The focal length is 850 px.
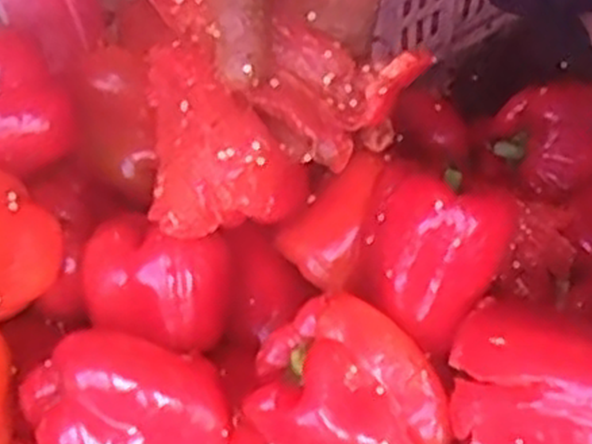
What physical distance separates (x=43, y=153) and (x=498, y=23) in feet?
1.416

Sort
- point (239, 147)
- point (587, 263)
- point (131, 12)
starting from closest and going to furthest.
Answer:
point (239, 147) → point (587, 263) → point (131, 12)

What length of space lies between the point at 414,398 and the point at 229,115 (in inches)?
7.13

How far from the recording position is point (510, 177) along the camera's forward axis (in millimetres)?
639

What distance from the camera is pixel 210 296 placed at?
510 millimetres

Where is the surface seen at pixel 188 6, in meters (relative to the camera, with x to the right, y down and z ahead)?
(-0.050, -0.101, 0.417)

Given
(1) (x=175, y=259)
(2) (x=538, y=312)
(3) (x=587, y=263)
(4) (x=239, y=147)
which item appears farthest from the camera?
(3) (x=587, y=263)

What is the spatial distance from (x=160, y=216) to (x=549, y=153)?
1.026 ft

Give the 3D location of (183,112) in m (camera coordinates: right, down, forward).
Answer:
(-0.052, -0.050, 0.406)

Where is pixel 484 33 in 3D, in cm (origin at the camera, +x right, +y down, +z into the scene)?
(17.1, -17.1, 78.0)

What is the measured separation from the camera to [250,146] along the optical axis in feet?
1.268

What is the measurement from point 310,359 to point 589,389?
0.139 m

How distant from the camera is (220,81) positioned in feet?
1.301

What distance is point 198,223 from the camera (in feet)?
1.307

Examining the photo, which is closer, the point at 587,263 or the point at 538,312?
the point at 538,312

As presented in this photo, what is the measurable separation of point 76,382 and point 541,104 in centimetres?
36.6

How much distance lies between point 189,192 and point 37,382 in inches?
5.66

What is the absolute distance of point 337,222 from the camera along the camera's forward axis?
0.537 metres

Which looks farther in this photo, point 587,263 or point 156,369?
point 587,263

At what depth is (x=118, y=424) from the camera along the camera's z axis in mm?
443

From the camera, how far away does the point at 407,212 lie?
46.0 cm

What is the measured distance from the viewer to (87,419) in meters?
0.442

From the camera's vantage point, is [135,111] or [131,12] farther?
[131,12]
